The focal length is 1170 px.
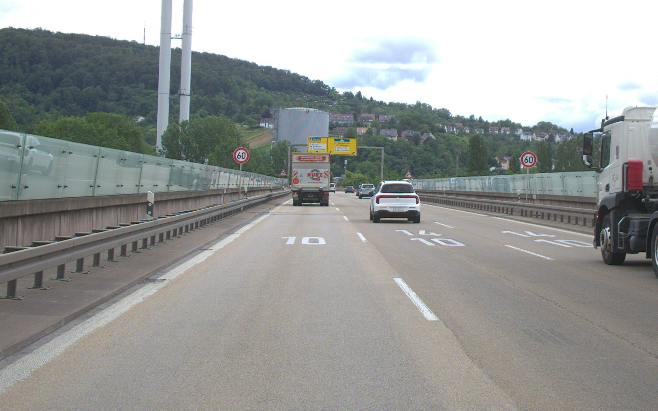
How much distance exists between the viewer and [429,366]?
394 inches

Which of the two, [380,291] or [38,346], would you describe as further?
[380,291]

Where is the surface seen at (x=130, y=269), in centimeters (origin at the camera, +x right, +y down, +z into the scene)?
(-323, 111, 1929)

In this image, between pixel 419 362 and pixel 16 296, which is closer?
pixel 419 362

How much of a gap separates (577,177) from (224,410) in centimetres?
4790

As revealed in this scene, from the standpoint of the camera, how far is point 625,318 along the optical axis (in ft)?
45.3

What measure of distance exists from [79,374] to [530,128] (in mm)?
46629

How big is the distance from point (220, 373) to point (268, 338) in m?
2.22

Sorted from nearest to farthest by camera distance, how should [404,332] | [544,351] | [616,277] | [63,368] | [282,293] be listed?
[63,368] < [544,351] < [404,332] < [282,293] < [616,277]

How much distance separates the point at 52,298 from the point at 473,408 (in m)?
7.41

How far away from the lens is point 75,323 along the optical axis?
12.4 meters

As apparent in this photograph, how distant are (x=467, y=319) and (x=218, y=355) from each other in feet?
12.8

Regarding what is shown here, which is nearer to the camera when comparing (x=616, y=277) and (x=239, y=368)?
(x=239, y=368)

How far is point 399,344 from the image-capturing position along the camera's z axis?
448 inches

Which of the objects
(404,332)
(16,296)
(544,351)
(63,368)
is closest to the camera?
(63,368)

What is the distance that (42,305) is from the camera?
1346cm

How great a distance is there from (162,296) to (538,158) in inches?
1604

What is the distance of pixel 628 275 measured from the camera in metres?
20.6

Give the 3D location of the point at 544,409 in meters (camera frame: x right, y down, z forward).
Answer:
(1.51, 1.43, 8.12)

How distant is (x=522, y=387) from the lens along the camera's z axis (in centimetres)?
892

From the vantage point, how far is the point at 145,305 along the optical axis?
576 inches

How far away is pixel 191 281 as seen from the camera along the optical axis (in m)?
18.3

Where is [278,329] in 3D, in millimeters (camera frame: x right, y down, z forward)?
(-511, 1346, 12366)
